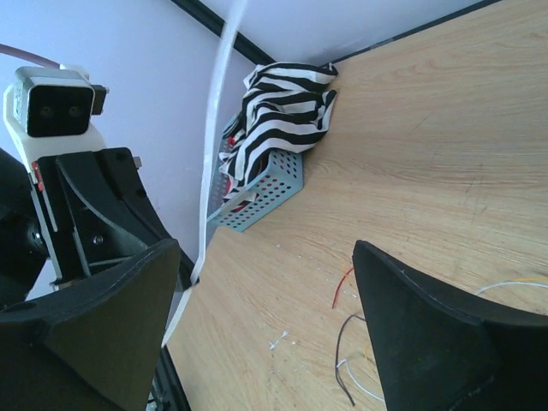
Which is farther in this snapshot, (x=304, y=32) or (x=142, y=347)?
(x=304, y=32)

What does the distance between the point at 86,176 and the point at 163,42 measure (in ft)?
2.136

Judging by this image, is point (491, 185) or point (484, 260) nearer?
point (484, 260)

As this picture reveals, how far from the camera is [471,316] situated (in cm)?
6.9

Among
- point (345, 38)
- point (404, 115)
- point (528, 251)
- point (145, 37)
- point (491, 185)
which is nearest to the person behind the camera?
point (528, 251)

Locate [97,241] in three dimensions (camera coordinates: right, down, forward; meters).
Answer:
(-0.120, 0.023, 0.225)

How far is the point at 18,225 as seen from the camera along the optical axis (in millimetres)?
278

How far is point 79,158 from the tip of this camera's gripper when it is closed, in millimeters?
157

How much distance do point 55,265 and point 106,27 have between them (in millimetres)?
666

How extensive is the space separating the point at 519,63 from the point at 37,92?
436mm

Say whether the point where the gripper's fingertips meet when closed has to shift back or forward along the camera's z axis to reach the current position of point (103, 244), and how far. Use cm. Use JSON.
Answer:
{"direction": "forward", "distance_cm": 7.8}

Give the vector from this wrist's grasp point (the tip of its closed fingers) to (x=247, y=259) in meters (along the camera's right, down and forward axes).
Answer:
(-0.047, 0.078, 0.483)

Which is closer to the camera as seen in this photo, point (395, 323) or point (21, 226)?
point (395, 323)

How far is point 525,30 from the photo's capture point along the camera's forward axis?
0.360 meters

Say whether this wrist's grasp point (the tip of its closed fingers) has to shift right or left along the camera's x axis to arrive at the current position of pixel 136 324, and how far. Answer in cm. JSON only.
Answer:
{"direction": "left", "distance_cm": 3.7}

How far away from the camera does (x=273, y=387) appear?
16.98 inches

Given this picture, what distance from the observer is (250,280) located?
59.1 centimetres

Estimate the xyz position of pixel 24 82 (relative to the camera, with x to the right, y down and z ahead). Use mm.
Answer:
(-160, -79, 211)

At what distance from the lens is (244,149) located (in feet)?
1.937

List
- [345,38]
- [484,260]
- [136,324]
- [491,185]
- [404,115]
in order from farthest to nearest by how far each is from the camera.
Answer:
[345,38] > [404,115] > [491,185] > [484,260] > [136,324]

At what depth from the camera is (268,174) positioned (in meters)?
0.542

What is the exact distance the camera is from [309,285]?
46.2 centimetres

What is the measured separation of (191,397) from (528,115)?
625mm

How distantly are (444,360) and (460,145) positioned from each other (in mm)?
349

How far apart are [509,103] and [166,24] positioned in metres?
0.707

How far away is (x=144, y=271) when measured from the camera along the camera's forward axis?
0.106m

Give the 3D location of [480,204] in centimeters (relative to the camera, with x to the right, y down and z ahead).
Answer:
(19.5, -0.3, 31.8)
